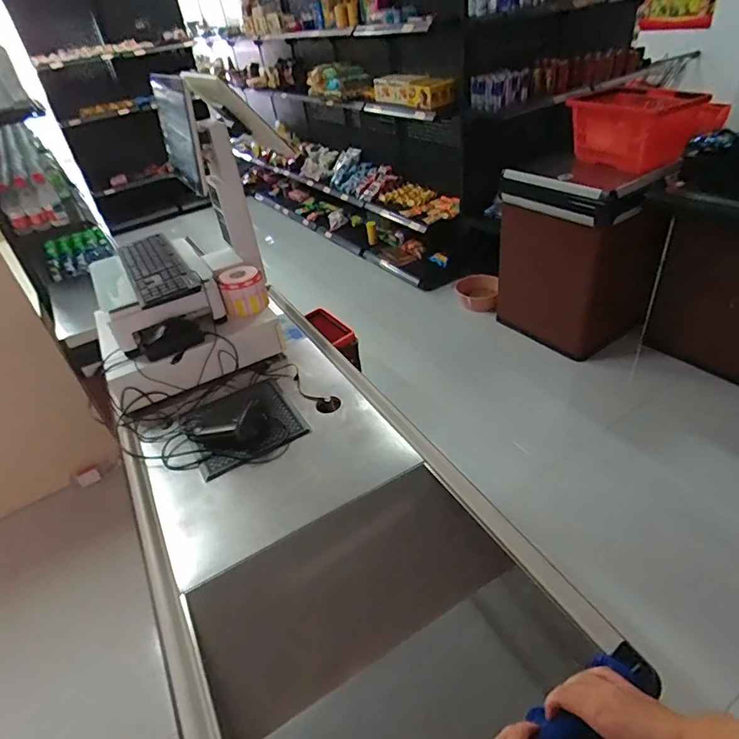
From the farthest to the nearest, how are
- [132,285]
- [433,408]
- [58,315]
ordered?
[433,408], [58,315], [132,285]

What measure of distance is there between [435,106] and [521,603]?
2.375m

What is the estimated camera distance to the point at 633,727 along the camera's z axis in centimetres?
50.8

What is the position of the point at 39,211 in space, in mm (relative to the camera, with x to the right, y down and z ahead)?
(-1196, -572, 1774)

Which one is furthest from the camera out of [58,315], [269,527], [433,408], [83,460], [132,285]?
[433,408]

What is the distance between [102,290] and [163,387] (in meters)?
0.291

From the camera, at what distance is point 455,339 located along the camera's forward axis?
2.455 meters

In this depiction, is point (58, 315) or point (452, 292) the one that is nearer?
point (58, 315)

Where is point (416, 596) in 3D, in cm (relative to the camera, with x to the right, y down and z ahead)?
(14.3, 69.3, 150.0)

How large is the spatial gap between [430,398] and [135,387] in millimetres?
1523

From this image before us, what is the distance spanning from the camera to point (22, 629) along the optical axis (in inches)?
69.13

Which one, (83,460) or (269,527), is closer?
(269,527)

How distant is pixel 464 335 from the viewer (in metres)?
2.448

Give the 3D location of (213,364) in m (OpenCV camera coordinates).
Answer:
(-0.377, -0.013, 1.184)

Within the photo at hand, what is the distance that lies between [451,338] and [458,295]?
0.265 metres

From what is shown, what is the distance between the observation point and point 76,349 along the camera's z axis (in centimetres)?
149.4

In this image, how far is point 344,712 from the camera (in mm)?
697

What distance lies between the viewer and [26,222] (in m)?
1.752

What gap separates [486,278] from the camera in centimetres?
259.2

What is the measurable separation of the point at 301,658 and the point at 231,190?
50.90 inches

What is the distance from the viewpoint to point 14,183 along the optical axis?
1.751 metres

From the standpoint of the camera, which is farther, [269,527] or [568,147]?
[568,147]

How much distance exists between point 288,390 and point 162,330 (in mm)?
319
